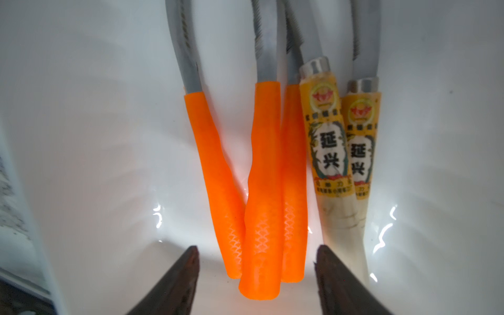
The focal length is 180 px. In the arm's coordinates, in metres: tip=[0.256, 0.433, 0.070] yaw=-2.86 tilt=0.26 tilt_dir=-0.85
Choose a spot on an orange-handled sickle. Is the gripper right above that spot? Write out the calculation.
Orange-handled sickle: pixel (224, 198)
Going straight down, the gripper lands at: (259, 221)
Offset right in the picture ~ -0.027 m
Offset up in the picture ~ 0.011 m
Picture right, in the arm's axes = (cos(yaw), sin(yaw)) = (cos(-2.86), sin(-2.86)) = (-0.961, -0.278)
Picture up, in the arm's axes = (-sin(yaw), cos(yaw)) = (0.278, -0.961)
Move = offset right * picture right + offset up * picture up = -0.027 * (-0.961, -0.278) + 0.011 * (0.278, -0.961) = (0.029, -0.003) m
Goal = tip + move = (0.256, 0.433) + (0.029, -0.003) = (0.285, 0.430) m
Distance to move = sqrt(0.029**2 + (-0.003)**2) = 0.029 m
Lined up (within 0.02 m)? 0.029 >= 0.02, so no
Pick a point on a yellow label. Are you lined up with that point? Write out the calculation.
Yellow label: pixel (321, 102)
Going straight down, the gripper lands at: (259, 221)
Offset right in the picture ~ 0.035 m
Offset up in the picture ~ 0.076 m
Picture right, in the arm's axes = (cos(yaw), sin(yaw)) = (cos(-2.86), sin(-2.86)) = (-0.961, -0.278)
Picture up, in the arm's axes = (-sin(yaw), cos(yaw)) = (0.278, -0.961)
Move = offset right * picture right + offset up * picture up = 0.035 * (-0.961, -0.278) + 0.076 * (0.278, -0.961) = (-0.013, -0.083) m
Goal = tip + move = (0.256, 0.433) + (-0.013, -0.083) = (0.243, 0.350) m
Distance to move = sqrt((-0.013)**2 + (-0.083)**2) = 0.084 m
Lined up (within 0.02 m)? 0.084 >= 0.02, so no
